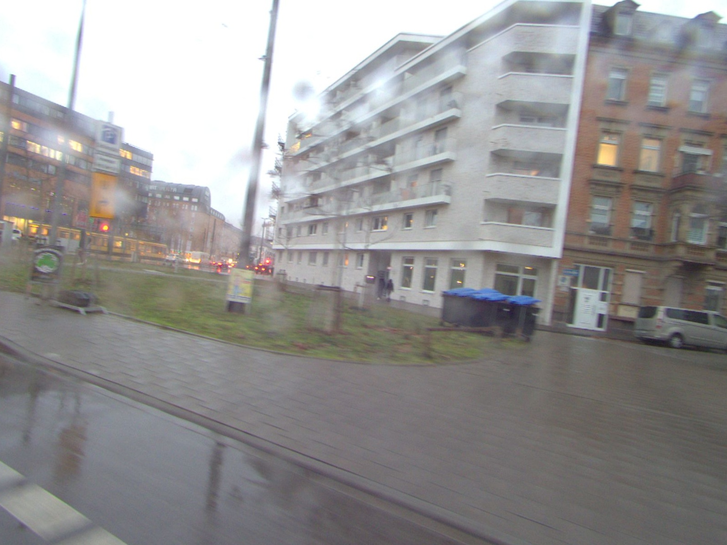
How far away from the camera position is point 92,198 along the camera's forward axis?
28.6 feet

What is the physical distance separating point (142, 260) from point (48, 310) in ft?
6.55

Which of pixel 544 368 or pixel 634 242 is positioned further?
pixel 634 242

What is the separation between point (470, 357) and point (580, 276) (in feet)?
63.7

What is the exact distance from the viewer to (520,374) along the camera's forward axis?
8806mm

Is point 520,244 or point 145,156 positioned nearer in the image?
point 145,156

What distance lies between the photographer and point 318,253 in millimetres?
49069

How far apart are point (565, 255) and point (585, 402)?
21.3 metres

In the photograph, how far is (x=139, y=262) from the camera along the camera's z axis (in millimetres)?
9363

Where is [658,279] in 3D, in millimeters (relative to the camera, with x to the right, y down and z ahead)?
(16928, 405, 26852)

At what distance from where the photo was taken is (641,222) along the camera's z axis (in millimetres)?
27073

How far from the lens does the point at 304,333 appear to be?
32.1ft

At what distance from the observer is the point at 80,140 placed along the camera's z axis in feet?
28.2

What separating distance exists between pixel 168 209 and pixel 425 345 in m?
6.63

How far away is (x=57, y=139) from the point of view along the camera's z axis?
27.6ft

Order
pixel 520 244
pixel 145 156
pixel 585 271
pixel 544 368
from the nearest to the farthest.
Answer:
1. pixel 145 156
2. pixel 544 368
3. pixel 585 271
4. pixel 520 244

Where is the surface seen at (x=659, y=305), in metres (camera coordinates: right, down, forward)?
(17.02, 1.87, 26.90)

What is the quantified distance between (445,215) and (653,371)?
64.2 feet

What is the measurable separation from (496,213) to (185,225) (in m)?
21.9

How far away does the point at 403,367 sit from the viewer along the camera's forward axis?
8048 millimetres

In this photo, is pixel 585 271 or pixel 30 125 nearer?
pixel 30 125

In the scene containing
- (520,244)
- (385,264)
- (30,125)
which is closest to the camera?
(30,125)

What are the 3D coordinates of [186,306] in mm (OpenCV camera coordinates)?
(-4903, 923, 12168)
